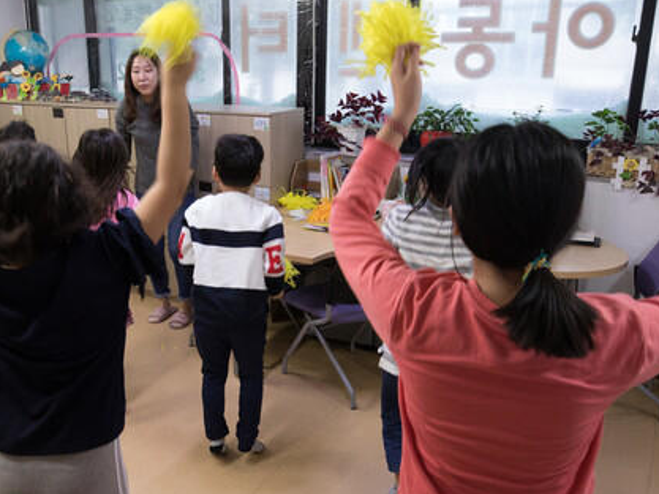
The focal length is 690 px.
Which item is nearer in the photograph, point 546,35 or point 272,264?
point 272,264

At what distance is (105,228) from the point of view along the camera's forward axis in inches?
49.9

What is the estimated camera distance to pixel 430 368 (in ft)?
3.42

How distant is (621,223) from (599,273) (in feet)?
2.73

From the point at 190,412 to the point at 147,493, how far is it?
72 cm

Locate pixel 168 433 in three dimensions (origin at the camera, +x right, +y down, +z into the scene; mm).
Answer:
(-771, 890, 3158)

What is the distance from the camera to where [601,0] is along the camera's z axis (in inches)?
168

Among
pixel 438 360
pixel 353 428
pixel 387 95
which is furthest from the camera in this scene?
pixel 387 95

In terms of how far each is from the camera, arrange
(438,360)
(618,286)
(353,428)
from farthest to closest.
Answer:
(618,286) → (353,428) → (438,360)

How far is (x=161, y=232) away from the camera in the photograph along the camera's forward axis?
1351 millimetres

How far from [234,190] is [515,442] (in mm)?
2016

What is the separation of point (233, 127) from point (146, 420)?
216 centimetres

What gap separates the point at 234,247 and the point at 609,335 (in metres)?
1.95

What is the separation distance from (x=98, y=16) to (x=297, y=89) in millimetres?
1994

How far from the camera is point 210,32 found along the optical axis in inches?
213

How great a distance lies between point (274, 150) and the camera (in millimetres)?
4567

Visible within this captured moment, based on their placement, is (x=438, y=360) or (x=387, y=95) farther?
(x=387, y=95)

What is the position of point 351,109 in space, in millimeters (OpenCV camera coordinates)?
(126, -907, 4693)

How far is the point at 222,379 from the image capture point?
2908 mm

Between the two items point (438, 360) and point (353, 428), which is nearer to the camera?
point (438, 360)

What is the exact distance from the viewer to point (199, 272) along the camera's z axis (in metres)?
2.83

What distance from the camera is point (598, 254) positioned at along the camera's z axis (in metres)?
3.72

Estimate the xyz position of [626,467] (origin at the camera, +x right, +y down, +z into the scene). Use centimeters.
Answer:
(127, 97, 313)
